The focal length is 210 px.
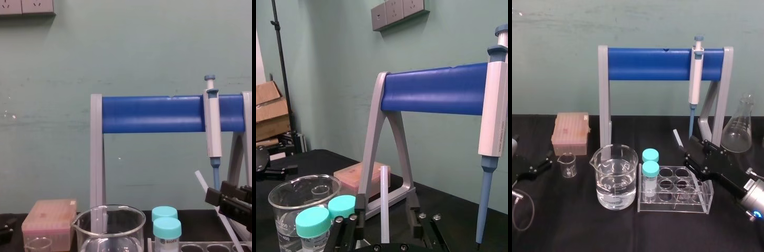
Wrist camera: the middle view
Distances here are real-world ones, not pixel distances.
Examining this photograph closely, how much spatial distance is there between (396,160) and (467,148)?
357 mm

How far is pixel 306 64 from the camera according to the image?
1.497 m

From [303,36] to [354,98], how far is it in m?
0.703

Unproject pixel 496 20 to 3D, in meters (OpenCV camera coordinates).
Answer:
(0.310, -0.288, 0.575)

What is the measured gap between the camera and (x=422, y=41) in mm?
755

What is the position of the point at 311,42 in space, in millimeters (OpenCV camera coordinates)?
(-475, -564, 1375)

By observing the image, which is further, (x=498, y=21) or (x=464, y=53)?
(x=464, y=53)

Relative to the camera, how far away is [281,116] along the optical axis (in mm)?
1738

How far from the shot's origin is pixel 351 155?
4.160 feet

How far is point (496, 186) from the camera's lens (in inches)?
25.46

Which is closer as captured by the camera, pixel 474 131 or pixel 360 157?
pixel 474 131

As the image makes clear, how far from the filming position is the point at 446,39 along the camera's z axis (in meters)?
0.687

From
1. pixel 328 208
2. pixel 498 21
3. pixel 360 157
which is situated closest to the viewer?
pixel 328 208

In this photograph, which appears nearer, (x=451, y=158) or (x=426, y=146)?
(x=451, y=158)

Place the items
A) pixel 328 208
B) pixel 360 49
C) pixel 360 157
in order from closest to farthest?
pixel 328 208, pixel 360 49, pixel 360 157

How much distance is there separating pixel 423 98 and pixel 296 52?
155.8cm

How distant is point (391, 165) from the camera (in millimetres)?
1004

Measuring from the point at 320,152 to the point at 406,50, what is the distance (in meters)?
0.530

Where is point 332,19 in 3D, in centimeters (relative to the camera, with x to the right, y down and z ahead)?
(-27.6, -59.5, 114.2)

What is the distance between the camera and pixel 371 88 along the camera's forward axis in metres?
1.008

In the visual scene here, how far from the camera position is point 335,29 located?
3.757 ft

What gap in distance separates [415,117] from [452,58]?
0.842 ft

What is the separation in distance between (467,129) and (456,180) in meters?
0.196
